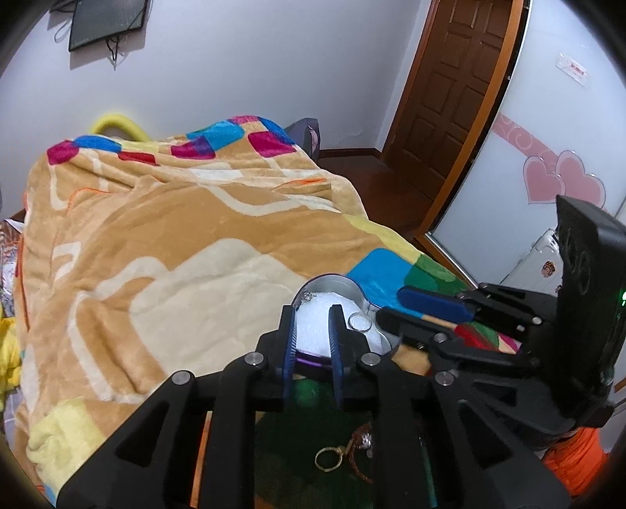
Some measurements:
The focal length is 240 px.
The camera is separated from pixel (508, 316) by 11 centimetres.
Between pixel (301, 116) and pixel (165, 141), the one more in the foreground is pixel (165, 141).
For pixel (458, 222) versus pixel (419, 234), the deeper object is pixel (419, 234).
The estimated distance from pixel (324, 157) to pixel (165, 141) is 143 centimetres.
